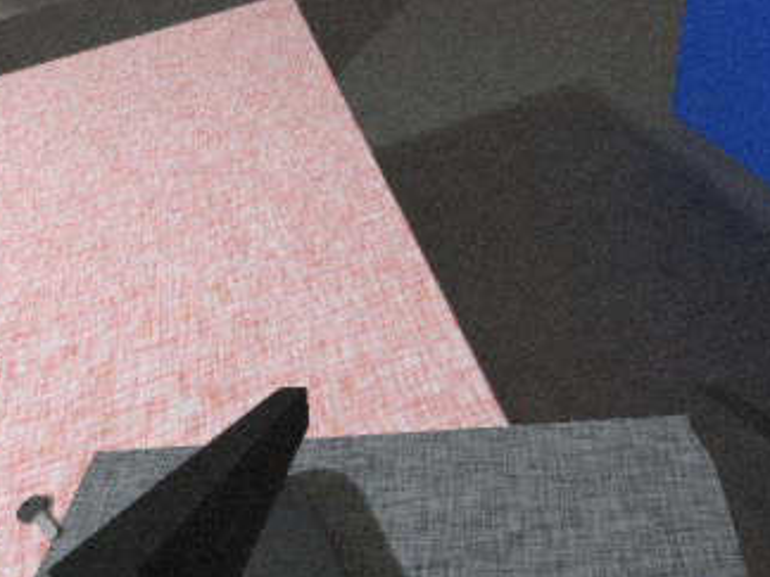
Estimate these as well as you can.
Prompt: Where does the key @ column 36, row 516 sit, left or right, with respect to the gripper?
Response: left

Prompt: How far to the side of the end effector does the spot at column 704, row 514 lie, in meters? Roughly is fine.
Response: right 0.13 m

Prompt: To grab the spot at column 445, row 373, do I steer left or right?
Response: left

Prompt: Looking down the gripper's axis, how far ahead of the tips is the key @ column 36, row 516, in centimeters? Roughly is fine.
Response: 21 cm

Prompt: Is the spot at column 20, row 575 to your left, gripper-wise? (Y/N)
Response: Y

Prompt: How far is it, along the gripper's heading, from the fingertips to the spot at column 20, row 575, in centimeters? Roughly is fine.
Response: 18 cm

